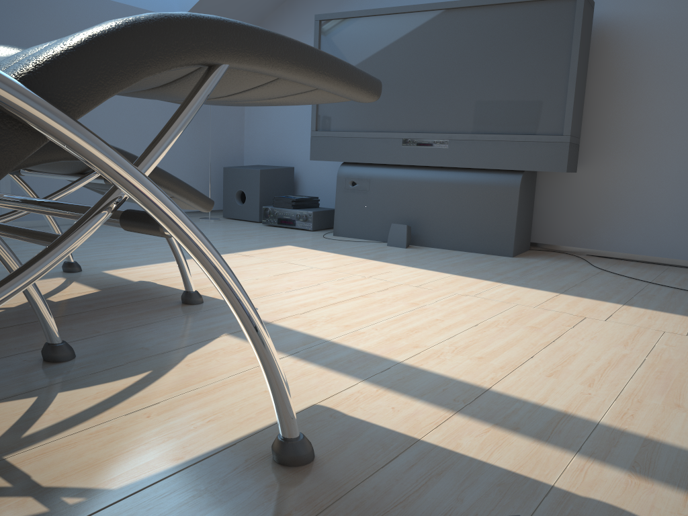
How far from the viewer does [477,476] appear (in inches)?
39.5

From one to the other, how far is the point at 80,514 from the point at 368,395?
0.64 meters

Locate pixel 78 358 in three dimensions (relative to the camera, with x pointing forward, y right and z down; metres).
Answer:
(1.48, -0.66, 0.25)

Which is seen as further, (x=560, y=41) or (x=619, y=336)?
(x=560, y=41)

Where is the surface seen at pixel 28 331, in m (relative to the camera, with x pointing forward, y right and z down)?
(1.68, -0.89, 0.21)

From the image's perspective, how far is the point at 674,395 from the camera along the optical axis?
141 cm

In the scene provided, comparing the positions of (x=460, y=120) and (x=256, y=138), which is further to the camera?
(x=256, y=138)

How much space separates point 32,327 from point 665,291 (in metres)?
2.50

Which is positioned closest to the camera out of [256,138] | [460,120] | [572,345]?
[572,345]

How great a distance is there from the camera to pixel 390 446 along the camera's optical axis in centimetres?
110

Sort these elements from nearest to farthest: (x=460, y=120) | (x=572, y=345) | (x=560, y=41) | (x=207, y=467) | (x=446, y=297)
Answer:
(x=207, y=467), (x=572, y=345), (x=446, y=297), (x=560, y=41), (x=460, y=120)

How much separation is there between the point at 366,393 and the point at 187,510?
1.80 ft

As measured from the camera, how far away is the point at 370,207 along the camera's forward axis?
3852 millimetres

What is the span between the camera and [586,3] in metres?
3.15

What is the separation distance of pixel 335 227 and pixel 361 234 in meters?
0.21

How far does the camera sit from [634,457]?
110 centimetres

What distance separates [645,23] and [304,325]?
2.76 metres

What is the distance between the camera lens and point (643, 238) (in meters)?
3.43

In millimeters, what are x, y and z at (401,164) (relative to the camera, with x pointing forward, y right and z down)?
(3796, 366, -593)

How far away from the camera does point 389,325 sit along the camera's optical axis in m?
1.90

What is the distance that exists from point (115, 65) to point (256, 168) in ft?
13.0

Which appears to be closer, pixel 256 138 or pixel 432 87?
pixel 432 87

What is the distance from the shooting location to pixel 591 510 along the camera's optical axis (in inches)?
36.2
